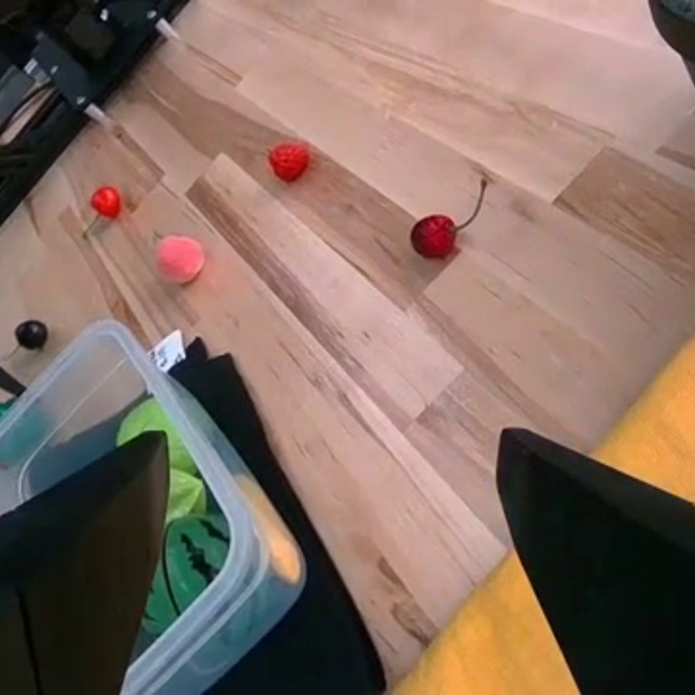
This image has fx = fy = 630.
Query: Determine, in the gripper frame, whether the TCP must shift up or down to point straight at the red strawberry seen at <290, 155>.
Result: up
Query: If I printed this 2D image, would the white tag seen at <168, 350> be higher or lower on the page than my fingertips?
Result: higher
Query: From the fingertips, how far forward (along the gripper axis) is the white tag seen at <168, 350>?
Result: about 296 mm
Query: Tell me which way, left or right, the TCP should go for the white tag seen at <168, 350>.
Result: left
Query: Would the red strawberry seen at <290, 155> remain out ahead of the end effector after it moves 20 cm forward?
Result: yes
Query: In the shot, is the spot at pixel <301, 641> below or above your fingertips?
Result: below
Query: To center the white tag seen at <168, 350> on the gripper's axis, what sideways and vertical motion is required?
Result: 88 mm left, 92 mm down
